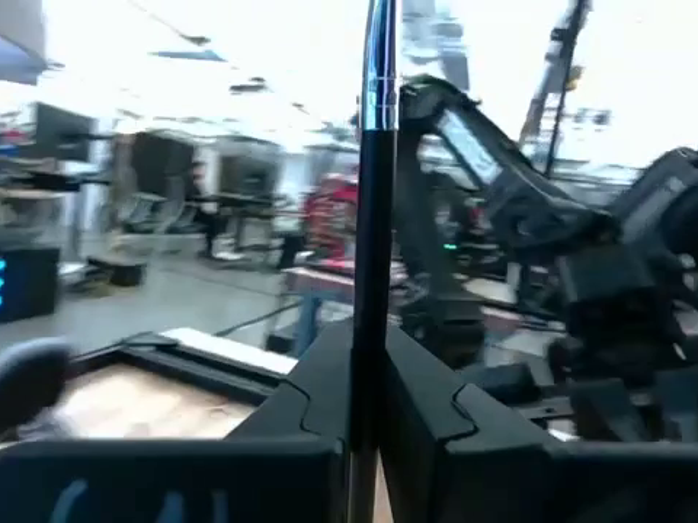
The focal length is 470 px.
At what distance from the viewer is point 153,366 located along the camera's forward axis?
0.566m

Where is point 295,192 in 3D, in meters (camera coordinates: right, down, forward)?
(-0.530, -0.678, 4.624)

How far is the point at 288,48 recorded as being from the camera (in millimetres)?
4089

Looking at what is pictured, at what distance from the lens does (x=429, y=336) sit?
1.447 ft

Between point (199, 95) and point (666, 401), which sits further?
point (199, 95)

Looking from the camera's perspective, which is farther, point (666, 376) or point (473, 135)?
point (473, 135)

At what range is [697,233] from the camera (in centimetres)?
30.3

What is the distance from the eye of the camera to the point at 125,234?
401.1cm

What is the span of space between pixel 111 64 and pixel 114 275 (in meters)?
1.909

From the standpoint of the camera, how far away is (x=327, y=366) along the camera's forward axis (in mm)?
80

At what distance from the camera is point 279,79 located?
4365 mm

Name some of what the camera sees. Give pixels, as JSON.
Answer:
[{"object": "thin dark makeup brush", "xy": [374, 173]}]

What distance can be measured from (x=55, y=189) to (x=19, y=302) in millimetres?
1066

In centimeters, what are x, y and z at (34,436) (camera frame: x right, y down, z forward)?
(-16.7, 9.3, 23.8)

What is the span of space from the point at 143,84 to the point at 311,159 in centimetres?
166.1

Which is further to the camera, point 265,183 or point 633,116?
point 265,183

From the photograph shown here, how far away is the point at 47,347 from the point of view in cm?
24.6

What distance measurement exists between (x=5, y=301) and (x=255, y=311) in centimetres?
158.3
